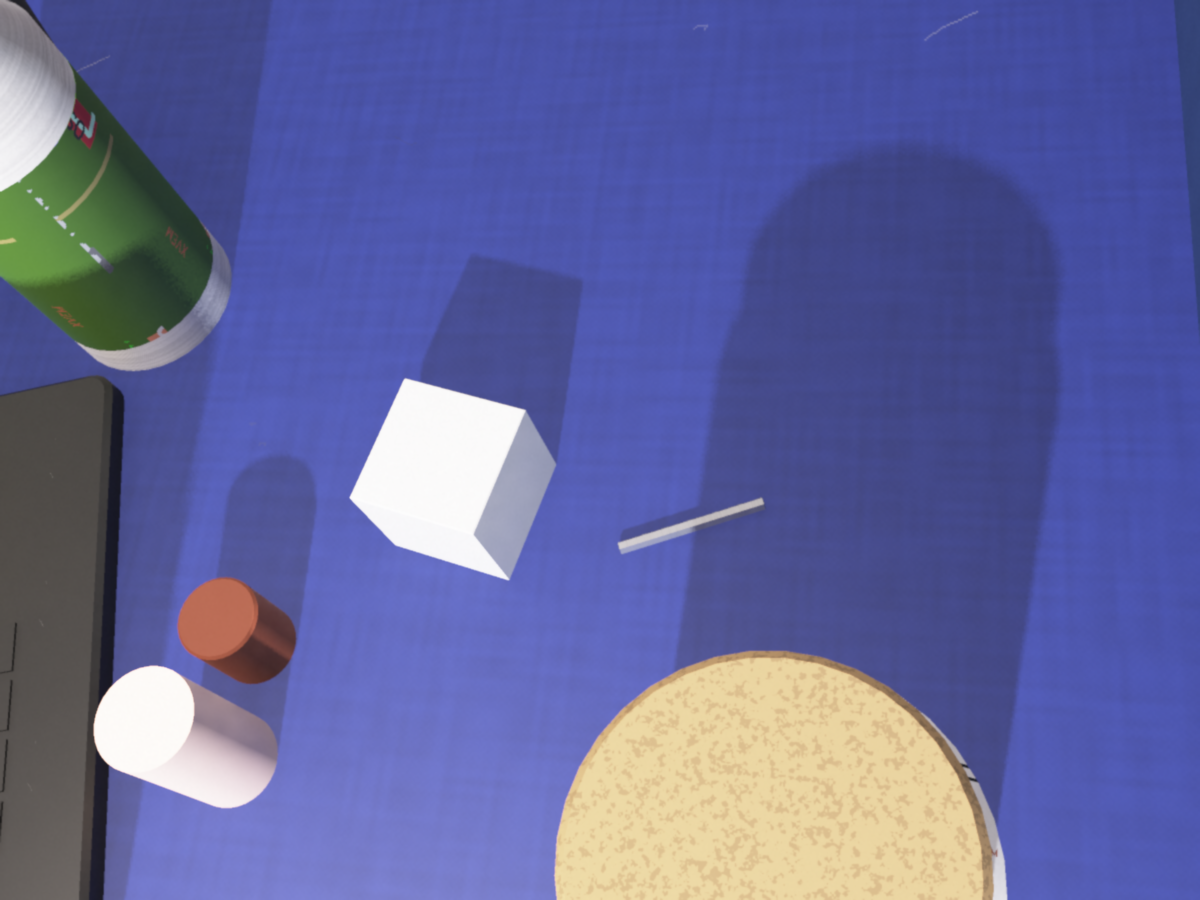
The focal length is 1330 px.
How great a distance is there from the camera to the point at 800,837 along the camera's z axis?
25.1 cm

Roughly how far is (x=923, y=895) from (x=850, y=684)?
0.134 ft

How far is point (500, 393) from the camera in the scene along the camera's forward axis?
442mm

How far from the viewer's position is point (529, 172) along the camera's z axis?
0.478m

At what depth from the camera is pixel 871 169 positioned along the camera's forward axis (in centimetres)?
44.9

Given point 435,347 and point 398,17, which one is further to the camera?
point 398,17

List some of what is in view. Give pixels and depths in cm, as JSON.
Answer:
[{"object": "block", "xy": [455, 477], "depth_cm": 38.6}]

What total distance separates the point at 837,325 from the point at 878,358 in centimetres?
1.8

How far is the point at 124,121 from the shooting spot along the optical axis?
528 millimetres

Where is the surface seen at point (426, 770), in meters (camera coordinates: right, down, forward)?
(-0.051, 0.095, 0.394)

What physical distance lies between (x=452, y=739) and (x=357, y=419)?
4.58 inches

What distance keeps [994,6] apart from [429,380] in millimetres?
237

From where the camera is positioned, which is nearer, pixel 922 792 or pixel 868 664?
pixel 922 792

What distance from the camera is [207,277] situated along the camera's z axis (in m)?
0.466

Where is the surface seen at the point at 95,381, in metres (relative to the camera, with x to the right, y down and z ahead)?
(-0.175, -0.024, 0.463)

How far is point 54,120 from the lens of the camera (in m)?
0.383

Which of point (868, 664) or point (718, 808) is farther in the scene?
point (868, 664)

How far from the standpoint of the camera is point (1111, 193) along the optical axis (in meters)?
0.428
